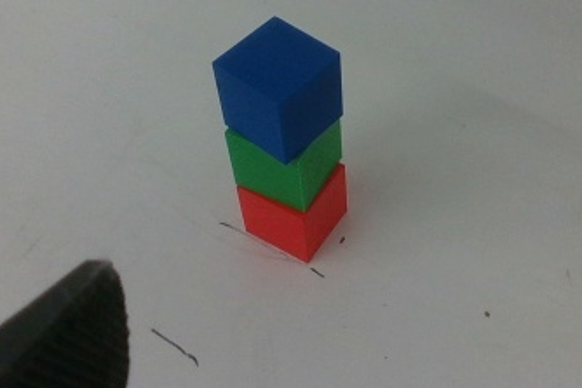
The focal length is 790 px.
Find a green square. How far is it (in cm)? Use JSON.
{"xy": [291, 181], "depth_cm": 45.9}
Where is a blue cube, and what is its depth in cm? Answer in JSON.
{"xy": [279, 87], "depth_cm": 40.6}
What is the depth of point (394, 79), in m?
0.621
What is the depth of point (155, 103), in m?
0.608
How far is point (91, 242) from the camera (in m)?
0.527
